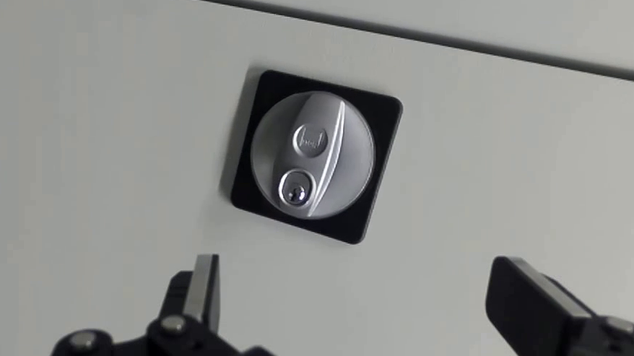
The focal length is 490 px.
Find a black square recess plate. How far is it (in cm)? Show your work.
Position in the image: (343, 227)
Opposite edges: (291, 225), (333, 84)
Span in pixels = √((333 − 291)² + (225 − 84)²) = 147 px
Physical span ≈ 8.6 cm
Depth = focal length × physical span / span in pixels = 490 × 8.6 / 147 = 28.7 cm
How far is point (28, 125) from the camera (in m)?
0.361
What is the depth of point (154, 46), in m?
0.327
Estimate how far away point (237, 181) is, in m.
0.310
